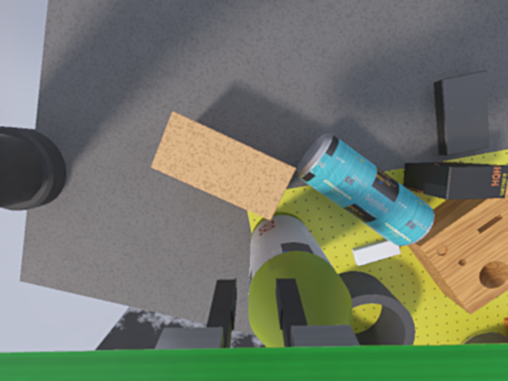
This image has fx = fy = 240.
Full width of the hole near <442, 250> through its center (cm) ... 1.2
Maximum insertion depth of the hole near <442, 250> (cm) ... 0.3
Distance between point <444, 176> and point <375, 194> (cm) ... 5.9
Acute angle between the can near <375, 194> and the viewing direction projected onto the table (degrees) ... 56
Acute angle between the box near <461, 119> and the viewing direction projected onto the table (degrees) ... 12
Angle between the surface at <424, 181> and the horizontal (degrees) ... 90
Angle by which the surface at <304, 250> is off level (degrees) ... 90
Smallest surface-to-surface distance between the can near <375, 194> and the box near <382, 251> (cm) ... 0.9
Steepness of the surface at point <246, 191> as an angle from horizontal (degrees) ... 0
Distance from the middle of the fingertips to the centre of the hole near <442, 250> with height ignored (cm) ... 19.6
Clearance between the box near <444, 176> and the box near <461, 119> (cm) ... 0.7
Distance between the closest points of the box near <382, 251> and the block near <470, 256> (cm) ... 0.7
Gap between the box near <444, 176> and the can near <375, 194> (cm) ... 0.4
